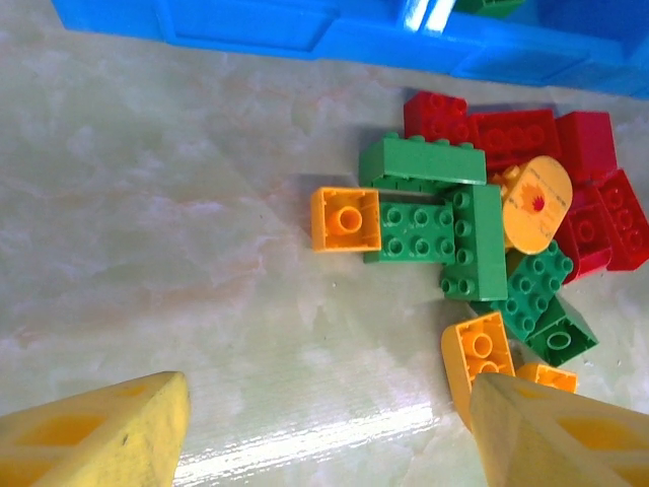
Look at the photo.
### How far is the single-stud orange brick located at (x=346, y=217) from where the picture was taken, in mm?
207 millimeters

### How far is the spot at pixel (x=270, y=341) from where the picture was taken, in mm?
206 millimeters

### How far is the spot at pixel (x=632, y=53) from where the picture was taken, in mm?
228 millimeters

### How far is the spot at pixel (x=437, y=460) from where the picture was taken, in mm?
229 millimeters

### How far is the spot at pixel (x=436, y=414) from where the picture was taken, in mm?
232 millimeters

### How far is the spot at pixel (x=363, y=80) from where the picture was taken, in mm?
239 millimeters

